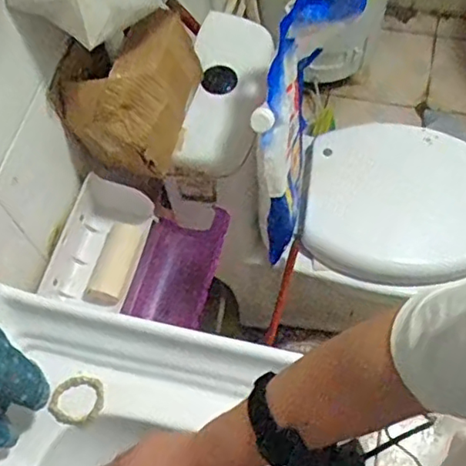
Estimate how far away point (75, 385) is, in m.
0.696
